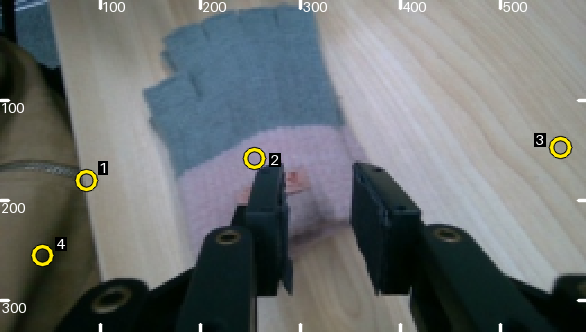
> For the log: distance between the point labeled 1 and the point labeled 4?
5.3 cm
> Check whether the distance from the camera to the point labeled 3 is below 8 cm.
no
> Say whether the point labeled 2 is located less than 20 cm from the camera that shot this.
yes
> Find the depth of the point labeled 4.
17.8 cm
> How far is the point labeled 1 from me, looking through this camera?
17.5 cm
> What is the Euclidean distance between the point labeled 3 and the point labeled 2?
17.4 cm
